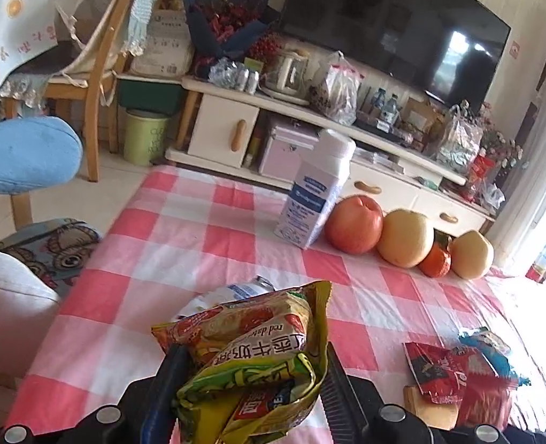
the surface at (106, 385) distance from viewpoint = 6.7 inches.
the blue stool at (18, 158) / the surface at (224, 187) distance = 14.7 inches.
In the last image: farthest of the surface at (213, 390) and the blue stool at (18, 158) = The blue stool at (18, 158).
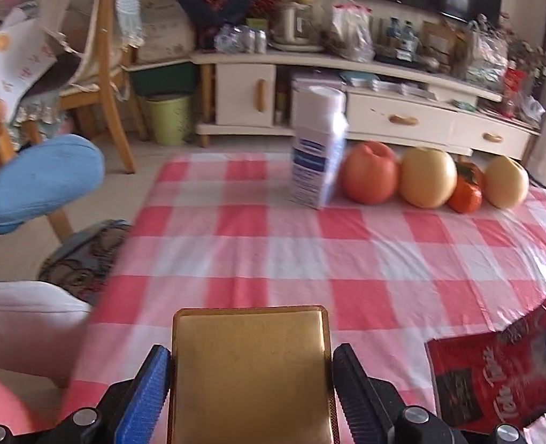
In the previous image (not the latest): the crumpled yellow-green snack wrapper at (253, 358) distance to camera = 3.6 inches.
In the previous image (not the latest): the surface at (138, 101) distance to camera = 53.1 inches.
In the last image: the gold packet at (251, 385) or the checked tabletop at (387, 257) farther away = The checked tabletop.
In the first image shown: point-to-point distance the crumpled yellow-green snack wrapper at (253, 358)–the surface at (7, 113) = 57.8 inches.
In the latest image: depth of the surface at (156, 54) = 51.0 inches.
